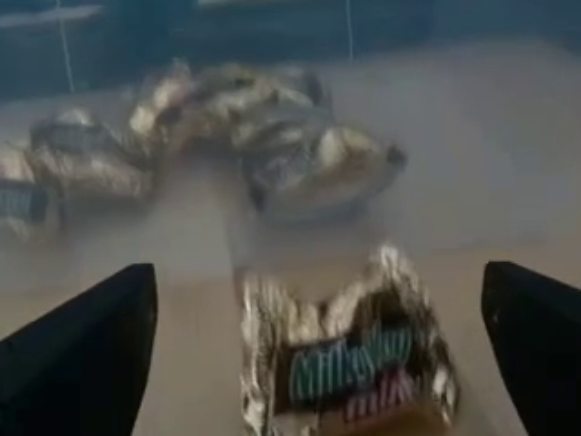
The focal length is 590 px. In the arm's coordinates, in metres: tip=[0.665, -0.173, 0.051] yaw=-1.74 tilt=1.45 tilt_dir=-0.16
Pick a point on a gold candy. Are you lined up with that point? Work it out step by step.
Gold candy: at (345, 356)
Going straight down, the gripper lands at: (315, 333)
Error right in the picture ≈ 0.006 m
Error up in the picture ≈ -0.004 m
Picture right, in the arm's axes = (cos(yaw), sin(yaw)) = (cos(-1.74), sin(-1.74)) = (-0.168, -0.986)
Picture up, in the arm's axes = (-sin(yaw), cos(yaw)) = (0.986, -0.168)
Move = error right · picture right + error up · picture up = 0.006 · (-0.168, -0.986) + (-0.004) · (0.986, -0.168) = (-0.005, -0.005) m
Target = tip + move = (0.665, -0.173) + (-0.005, -0.005) = (0.660, -0.178) m
Distance to move = √((-0.005)² + (-0.005)²) = 0.007 m
Lined up (within 0.02 m)? 0.007 < 0.02, so yes
